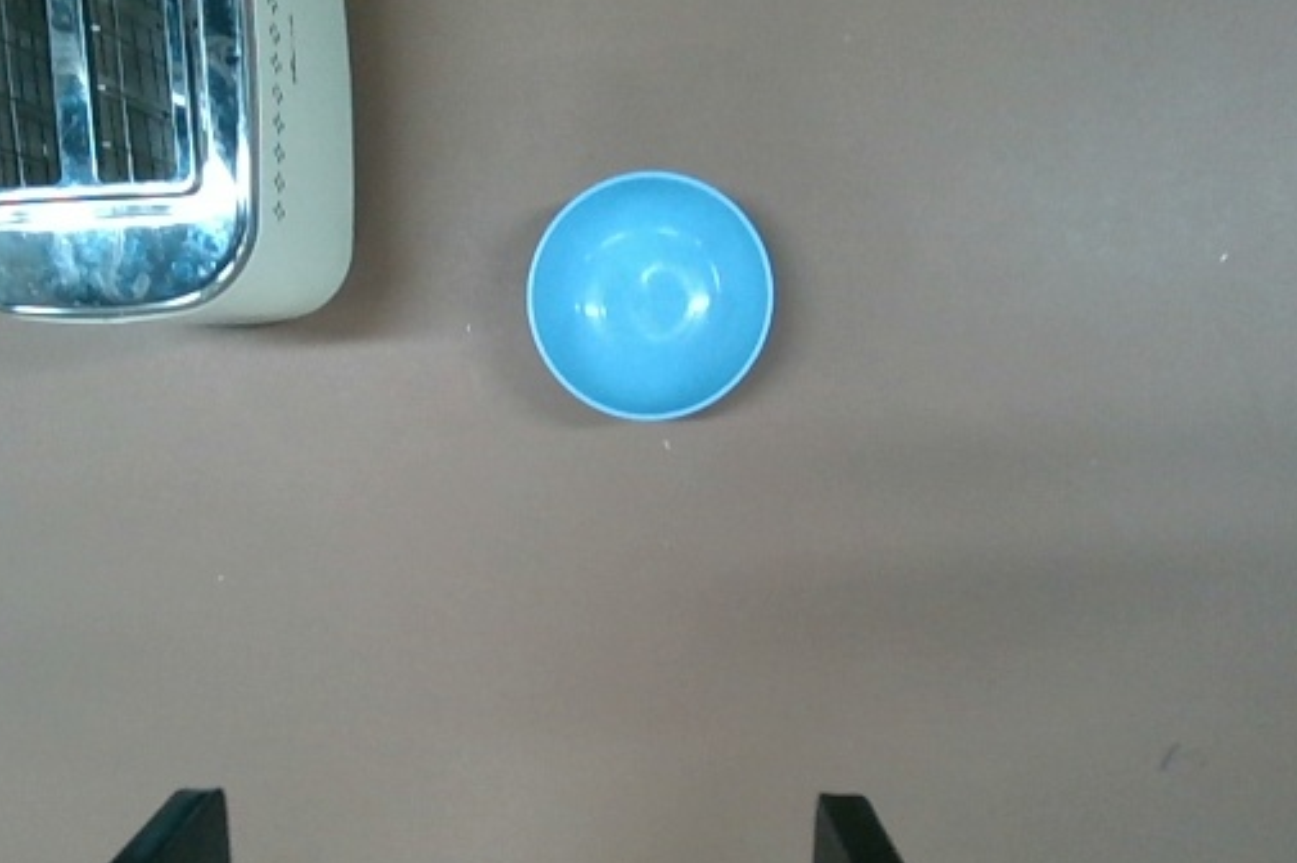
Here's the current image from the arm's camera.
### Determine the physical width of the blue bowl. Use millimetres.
139

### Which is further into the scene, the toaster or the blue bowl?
blue bowl

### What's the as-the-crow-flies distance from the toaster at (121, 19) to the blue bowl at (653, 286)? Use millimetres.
301

